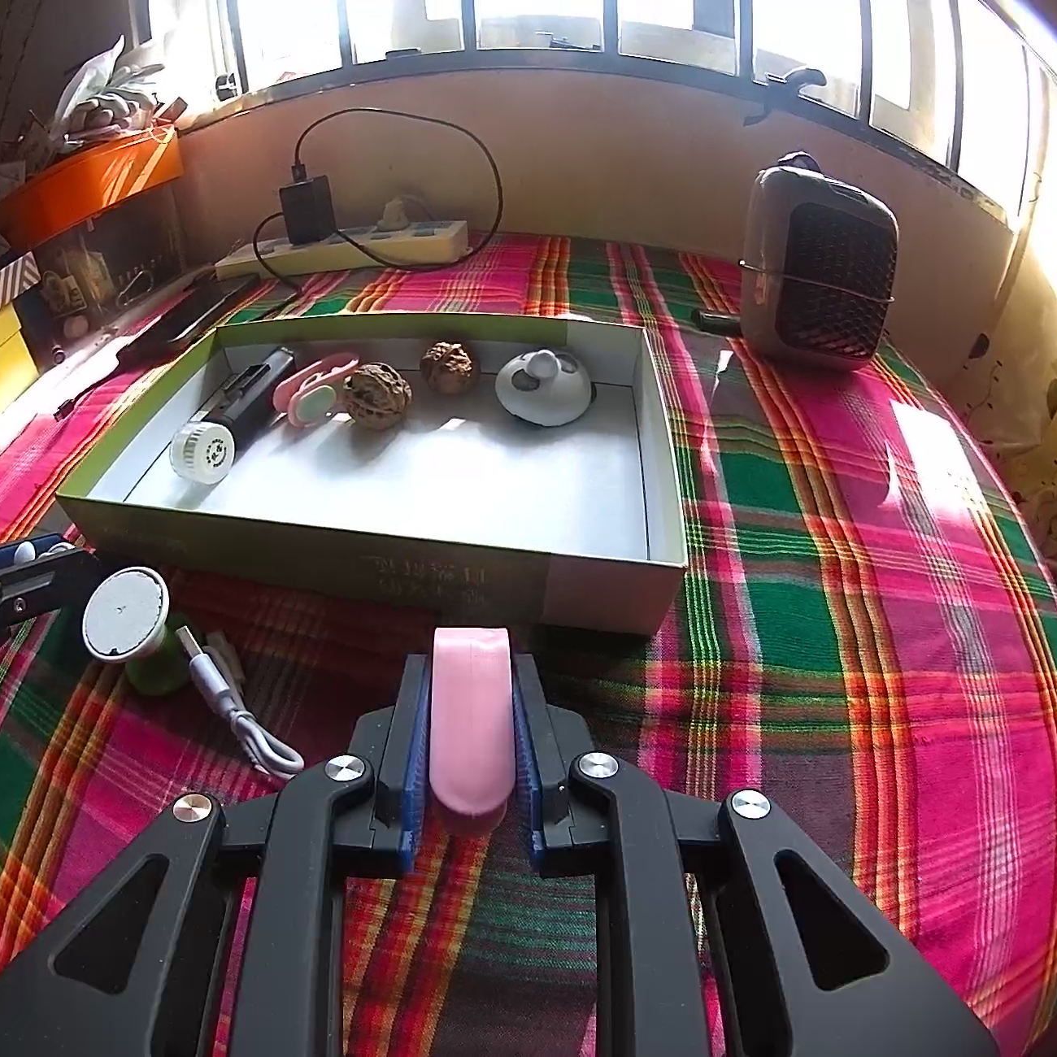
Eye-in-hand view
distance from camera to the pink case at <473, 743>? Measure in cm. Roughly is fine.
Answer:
10 cm
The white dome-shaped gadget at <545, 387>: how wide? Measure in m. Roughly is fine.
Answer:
0.04 m
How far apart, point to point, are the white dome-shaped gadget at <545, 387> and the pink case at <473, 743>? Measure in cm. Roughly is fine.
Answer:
16 cm
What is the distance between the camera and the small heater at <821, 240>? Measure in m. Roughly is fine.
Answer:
0.20 m
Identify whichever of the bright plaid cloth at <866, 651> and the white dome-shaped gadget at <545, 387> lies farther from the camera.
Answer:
The white dome-shaped gadget
